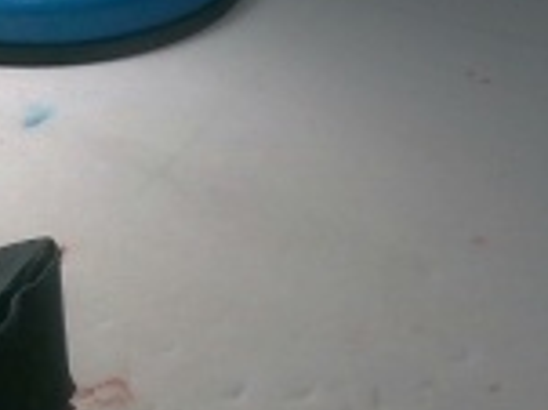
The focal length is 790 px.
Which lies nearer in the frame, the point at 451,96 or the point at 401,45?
the point at 451,96

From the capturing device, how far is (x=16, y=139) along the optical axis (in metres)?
0.23

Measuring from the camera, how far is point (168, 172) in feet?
0.71

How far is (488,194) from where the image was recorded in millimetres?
212

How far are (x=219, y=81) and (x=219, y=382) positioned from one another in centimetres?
12.0

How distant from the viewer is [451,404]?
15.8 centimetres

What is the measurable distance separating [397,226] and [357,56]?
87 mm

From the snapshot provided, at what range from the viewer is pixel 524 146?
22.9 cm

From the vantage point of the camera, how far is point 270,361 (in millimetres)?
165

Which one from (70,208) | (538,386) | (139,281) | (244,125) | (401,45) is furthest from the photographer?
(401,45)

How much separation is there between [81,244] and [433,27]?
15.7cm

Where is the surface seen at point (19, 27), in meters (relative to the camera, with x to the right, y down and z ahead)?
(-0.079, -0.055, 0.251)

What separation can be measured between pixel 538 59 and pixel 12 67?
0.569 feet

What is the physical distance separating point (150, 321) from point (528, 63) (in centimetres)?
16.3

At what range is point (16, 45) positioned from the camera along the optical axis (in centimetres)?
26.5

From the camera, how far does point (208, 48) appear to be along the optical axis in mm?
268

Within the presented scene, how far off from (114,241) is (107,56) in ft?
0.30

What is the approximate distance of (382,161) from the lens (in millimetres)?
222

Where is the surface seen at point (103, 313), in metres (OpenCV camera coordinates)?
(-0.038, 0.024, 0.174)

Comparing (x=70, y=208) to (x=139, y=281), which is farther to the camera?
(x=70, y=208)

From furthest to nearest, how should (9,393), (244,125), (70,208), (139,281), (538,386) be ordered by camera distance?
(244,125), (70,208), (139,281), (538,386), (9,393)

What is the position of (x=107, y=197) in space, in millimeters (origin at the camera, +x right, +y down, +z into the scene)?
(-43, -2, 206)

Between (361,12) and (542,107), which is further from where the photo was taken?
(361,12)
